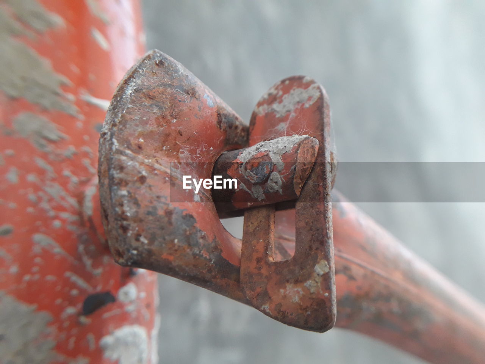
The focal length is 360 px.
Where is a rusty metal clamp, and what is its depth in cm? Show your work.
Pixel: (190, 221)
Edge pixels: (116, 91), (334, 293)
Apparent size = sqrt((334 - 116)^2 + (293 - 91)^2) = 297 px
Physical size ≈ 9.5 cm
Distance = focal length * physical size / apparent size = 360 * 9.5 / 297 = 11.5 cm
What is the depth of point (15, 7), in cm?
12.9
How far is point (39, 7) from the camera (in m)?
0.135
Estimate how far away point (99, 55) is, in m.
0.156
